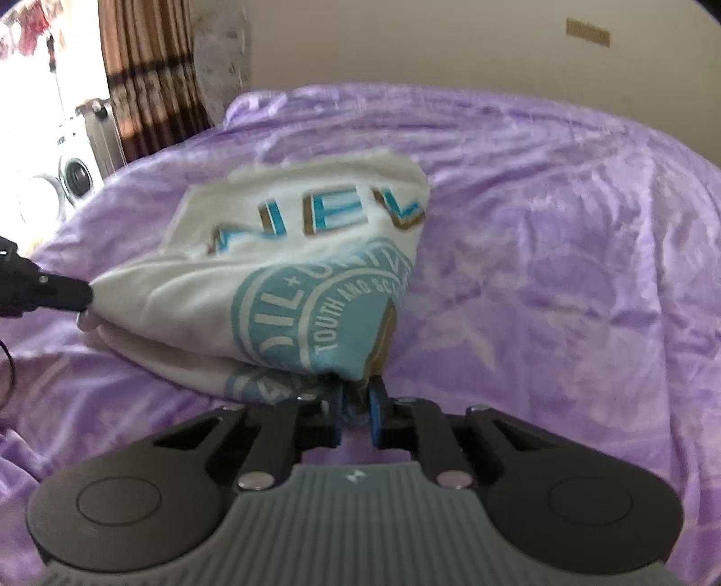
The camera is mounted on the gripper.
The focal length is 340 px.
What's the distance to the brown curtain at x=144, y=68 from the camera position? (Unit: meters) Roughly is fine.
Approximately 1.05 m

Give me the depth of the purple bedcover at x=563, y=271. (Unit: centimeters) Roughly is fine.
Approximately 26 cm

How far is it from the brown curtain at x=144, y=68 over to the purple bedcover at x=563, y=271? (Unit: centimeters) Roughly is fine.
Approximately 178 cm

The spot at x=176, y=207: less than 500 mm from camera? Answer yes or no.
Yes

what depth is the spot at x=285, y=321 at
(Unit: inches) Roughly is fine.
Approximately 6 in

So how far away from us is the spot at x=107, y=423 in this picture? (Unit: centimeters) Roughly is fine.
Approximately 16 cm

